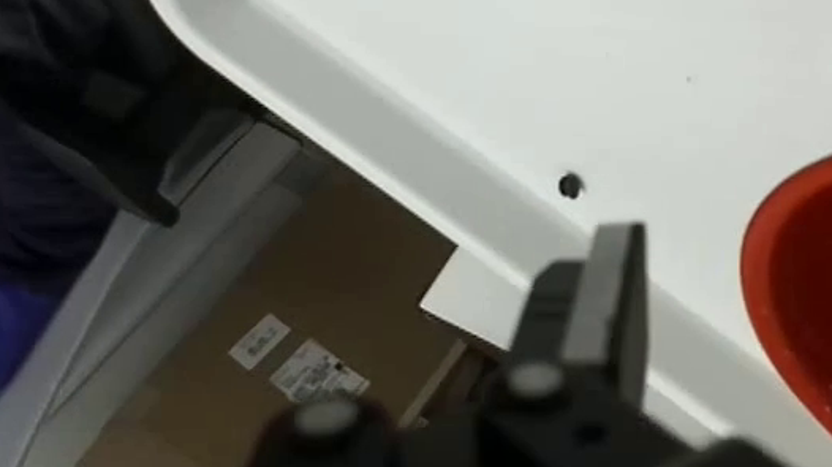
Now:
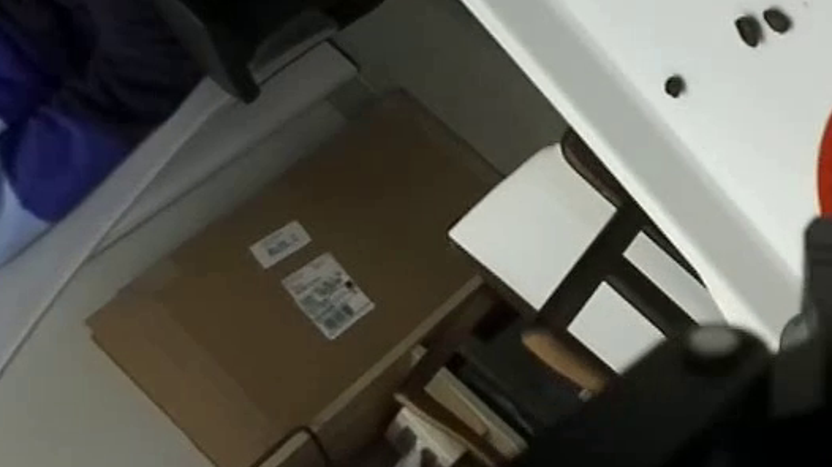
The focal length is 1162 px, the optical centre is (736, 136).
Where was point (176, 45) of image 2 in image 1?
[76, 184]
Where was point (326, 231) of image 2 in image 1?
[303, 319]
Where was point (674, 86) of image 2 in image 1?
[570, 186]
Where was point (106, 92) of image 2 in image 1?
[20, 246]
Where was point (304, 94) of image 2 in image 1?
[247, 184]
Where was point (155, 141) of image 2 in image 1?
[86, 283]
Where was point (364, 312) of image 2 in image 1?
[358, 394]
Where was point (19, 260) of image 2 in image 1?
out of view
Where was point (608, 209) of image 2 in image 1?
hidden
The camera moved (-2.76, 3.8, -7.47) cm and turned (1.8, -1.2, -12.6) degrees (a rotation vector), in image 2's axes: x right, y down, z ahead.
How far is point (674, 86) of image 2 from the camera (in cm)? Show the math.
In image 1: (570, 186)
Lens distortion: small
Corrected for the turn = (570, 186) rotated by (-1.8, 1.2, 12.6) degrees = (583, 187)
Parallax in y = 187 - 86 = 101 px
Pixels from centre = 187 - 136 = 51 px
Depth = (focal length * move down - pixels from centre * move ahead) / parallax = (1162 * 3.8 - 51 * (-7.47)) / 101 = (4415.6 - (-380.97)) / 101 = 4796.57 / 101 = 47.5 cm
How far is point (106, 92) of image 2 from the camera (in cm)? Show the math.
In image 1: (20, 246)
Lens distortion: small
Corrected for the turn = (20, 246) rotated by (-1.8, 1.2, 12.6) degrees = (41, 126)
Parallax in x = 41 - 106 = -65 px
Pixels from centre = 41 - 736 = -695 px
Depth = (focal length * move right - pixels from centre * move ahead) / parallax = (1162 * (-2.76) - (-695) * (-7.47)) / (-65) = (-3207.12 - 5191.65) / (-65) = -8398.77 / (-65) = 129.2 cm
